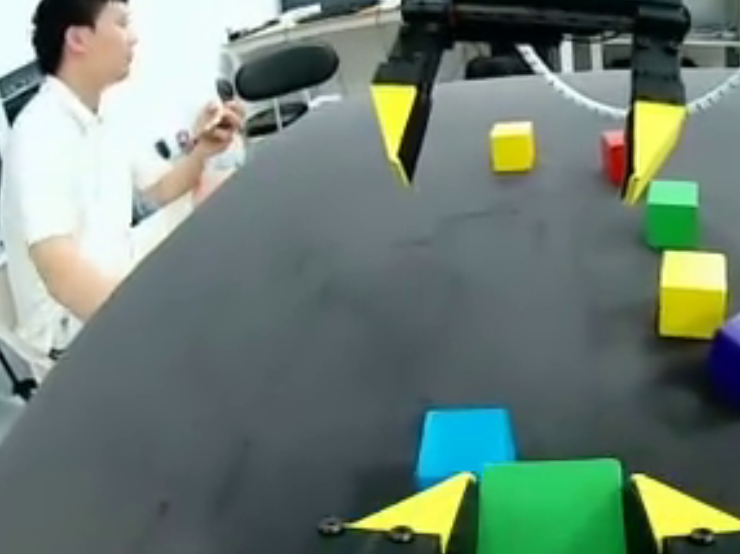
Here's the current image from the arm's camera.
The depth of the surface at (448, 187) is 42.2 cm.
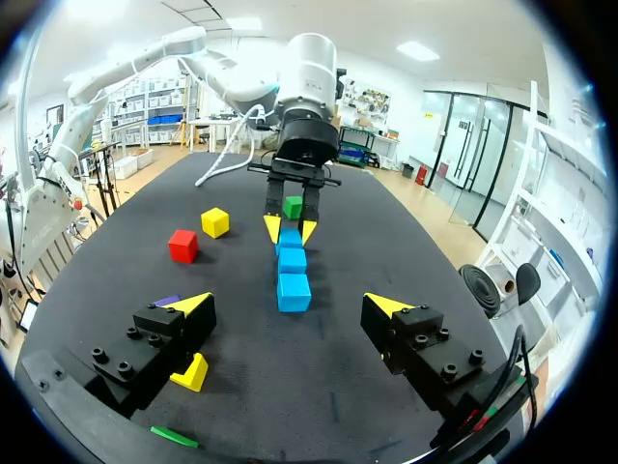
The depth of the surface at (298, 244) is 26.0 cm.
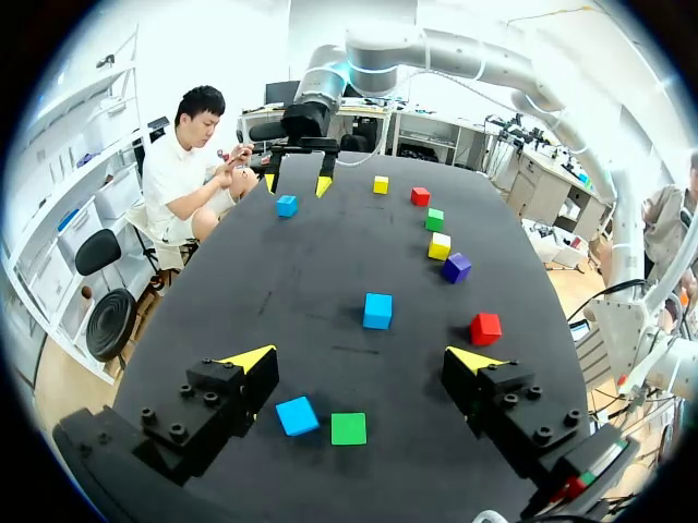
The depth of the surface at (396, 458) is 16.3 cm.
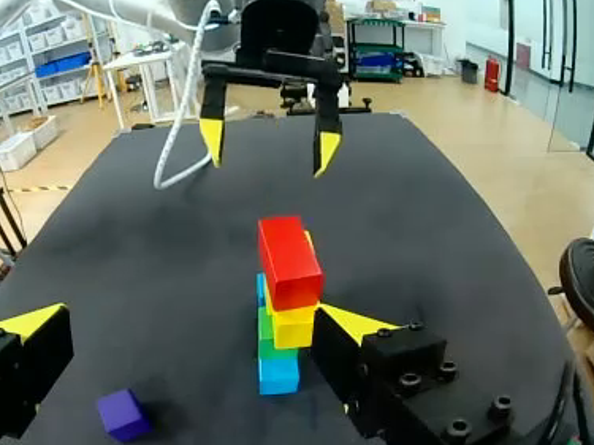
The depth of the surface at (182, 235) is 40.4 cm.
